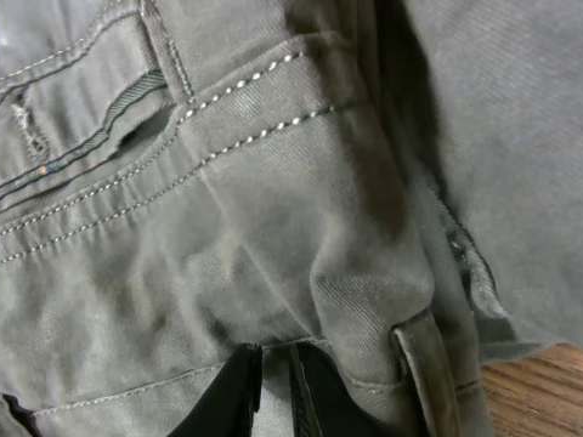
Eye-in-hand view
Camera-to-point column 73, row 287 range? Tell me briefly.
14.8 centimeters.

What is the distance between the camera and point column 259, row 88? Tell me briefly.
Somewhere near 9.1 centimeters.

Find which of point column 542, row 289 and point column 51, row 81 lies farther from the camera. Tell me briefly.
Probably point column 51, row 81.

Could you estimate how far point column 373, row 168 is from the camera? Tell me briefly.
8.5 centimeters or so.

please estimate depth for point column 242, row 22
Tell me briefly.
Somewhere near 9.1 centimeters.

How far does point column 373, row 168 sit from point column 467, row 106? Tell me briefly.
About 2.2 centimeters.

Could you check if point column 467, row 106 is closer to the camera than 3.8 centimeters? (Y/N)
N

